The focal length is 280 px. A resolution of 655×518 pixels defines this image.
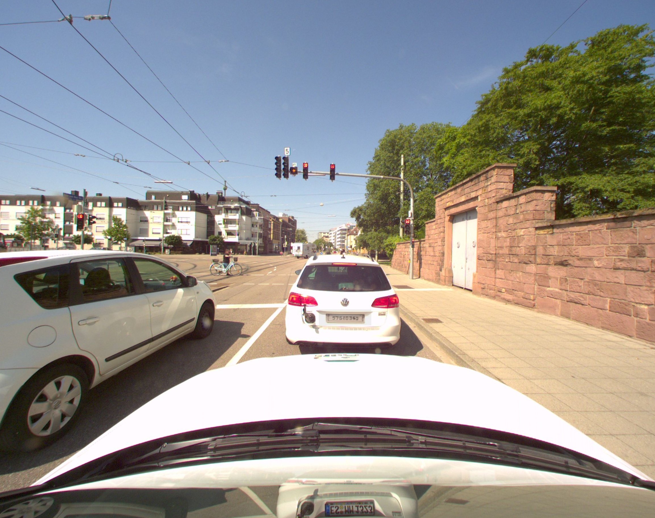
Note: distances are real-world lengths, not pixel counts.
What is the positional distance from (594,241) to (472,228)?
4932mm

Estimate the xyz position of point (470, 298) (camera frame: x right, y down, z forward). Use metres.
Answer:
(4.28, 1.14, 8.24)

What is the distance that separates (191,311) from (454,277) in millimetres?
9937

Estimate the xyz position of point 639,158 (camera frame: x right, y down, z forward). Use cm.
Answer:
(1441, -457, 1231)

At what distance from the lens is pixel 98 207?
61990 millimetres

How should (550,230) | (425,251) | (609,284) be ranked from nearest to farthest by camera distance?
1. (609,284)
2. (550,230)
3. (425,251)

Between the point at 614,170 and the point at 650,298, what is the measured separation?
12.8 m

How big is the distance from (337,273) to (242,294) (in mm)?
6608

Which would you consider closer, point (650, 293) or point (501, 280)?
point (650, 293)

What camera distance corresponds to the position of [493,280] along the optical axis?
7905 millimetres

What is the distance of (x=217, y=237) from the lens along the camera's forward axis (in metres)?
66.5

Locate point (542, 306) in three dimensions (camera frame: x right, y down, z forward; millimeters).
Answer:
(4811, 1043, 6129)

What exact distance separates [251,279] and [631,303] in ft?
43.1

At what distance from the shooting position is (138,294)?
329cm

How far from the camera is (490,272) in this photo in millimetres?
8037

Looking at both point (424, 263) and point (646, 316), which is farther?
point (424, 263)

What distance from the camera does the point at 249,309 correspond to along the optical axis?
7.13 meters

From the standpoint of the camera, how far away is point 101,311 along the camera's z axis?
2.76 meters

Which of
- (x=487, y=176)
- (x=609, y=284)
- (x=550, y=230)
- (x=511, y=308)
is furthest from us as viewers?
(x=487, y=176)

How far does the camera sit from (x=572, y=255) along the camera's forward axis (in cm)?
531

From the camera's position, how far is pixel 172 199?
6826cm

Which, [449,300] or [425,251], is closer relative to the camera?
[449,300]

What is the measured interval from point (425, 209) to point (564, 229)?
14384mm
